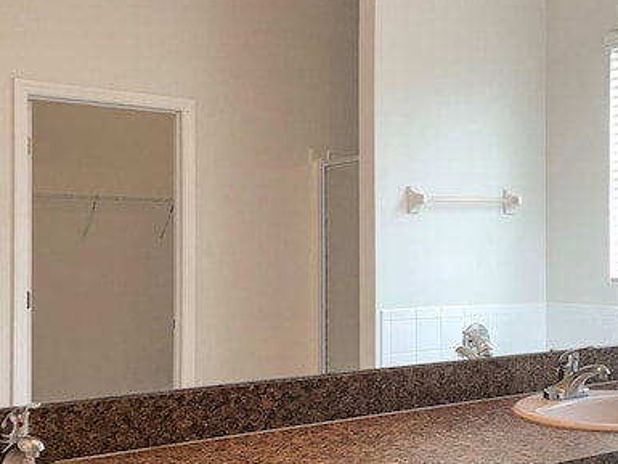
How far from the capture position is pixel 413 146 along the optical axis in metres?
2.08

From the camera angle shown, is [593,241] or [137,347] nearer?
[137,347]

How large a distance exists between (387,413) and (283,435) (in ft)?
1.06

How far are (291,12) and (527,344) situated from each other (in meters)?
1.09

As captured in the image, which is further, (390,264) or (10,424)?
(390,264)

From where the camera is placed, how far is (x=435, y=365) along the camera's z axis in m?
2.01

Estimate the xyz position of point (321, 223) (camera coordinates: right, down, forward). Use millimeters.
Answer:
(30, -18, 1884)

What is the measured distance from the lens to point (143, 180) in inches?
64.5

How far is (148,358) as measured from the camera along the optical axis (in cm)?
162

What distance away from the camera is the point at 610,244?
2436 millimetres

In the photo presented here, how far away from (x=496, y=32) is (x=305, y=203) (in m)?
0.83

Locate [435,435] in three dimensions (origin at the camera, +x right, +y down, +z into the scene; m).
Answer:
(0.26, 0.42, 1.67)

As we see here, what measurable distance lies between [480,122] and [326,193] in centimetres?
59

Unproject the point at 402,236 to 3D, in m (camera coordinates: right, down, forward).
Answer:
(0.24, 0.01, 2.05)

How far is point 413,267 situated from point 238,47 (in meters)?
0.70

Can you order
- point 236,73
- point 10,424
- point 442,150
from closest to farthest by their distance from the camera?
point 10,424
point 236,73
point 442,150

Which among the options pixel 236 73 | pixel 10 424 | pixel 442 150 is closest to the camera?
pixel 10 424

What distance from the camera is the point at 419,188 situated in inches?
82.5

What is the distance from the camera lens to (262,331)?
70.1 inches

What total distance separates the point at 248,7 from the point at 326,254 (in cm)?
57

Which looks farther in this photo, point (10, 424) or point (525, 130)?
point (525, 130)

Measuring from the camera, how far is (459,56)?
2.19m

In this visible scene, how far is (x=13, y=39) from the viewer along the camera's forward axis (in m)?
1.54
